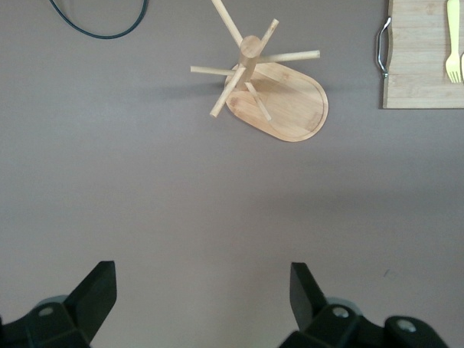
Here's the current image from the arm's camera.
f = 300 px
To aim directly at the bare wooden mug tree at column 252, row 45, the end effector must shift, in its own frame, up.
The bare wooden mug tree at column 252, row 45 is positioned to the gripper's right.
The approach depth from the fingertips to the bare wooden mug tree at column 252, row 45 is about 18 centimetres.
